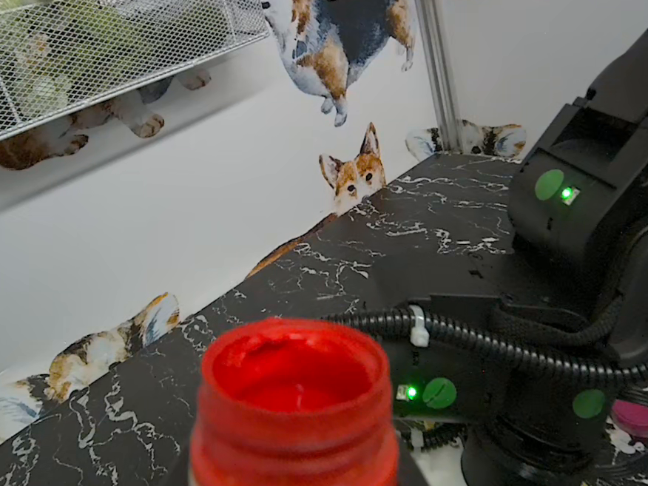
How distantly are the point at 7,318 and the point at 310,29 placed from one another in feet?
1.994

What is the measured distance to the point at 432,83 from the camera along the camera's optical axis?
3.290 ft

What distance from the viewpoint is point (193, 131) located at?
28.89 inches

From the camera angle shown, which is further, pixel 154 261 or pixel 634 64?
pixel 154 261

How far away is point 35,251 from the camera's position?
63.6 centimetres

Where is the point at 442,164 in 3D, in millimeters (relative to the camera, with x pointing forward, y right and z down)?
(957, 224, -146)

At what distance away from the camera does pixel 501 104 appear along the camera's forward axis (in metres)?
0.947

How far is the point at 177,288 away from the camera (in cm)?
76.4

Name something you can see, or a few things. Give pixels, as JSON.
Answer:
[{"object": "open red jar", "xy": [295, 456]}]

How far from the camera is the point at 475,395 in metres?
0.225

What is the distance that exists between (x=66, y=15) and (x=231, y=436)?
0.550 m

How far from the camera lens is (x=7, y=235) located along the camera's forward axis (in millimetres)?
612

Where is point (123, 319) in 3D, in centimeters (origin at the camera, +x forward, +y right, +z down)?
(72.5, -29.5, 10.1)

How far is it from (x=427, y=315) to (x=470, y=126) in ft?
2.906

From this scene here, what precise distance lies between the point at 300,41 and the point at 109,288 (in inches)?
18.82

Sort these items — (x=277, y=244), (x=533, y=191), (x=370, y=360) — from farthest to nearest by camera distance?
(x=277, y=244), (x=533, y=191), (x=370, y=360)

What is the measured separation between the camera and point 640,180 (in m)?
0.193

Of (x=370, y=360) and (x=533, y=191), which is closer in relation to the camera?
(x=370, y=360)
